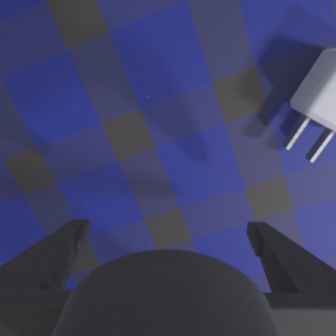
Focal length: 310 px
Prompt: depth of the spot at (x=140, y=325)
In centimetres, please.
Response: 5.3 cm

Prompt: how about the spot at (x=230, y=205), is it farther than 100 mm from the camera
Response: Yes

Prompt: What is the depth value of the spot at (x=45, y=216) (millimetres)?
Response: 170 mm

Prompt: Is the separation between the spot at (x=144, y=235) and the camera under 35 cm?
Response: Yes

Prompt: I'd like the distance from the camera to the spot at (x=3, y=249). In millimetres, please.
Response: 178 mm

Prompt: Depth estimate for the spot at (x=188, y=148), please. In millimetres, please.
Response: 153 mm

